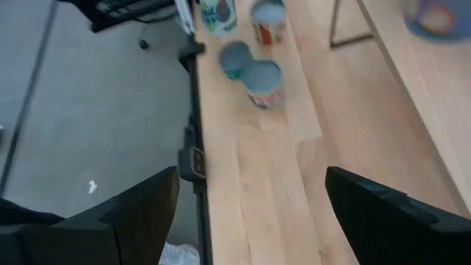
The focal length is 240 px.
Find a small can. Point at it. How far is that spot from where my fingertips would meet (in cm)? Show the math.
Where the fingertips would meet: at (256, 175), depth ≈ 10.9 cm
Small can: at (268, 20), depth ≈ 41.1 cm
Forward = object depth − fingertip depth = 41.1 − 10.9 = 30.2 cm
Right of the fingertips ≈ 5.0 cm
Down from the fingertips ≈ -21.5 cm
Total distance = √(forward² + right² + down²) = √(30.2² + 5.0² + (-21.5)²) = 37.4 cm
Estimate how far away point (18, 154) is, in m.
1.74
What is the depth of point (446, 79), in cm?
20.7
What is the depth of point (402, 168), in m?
0.32
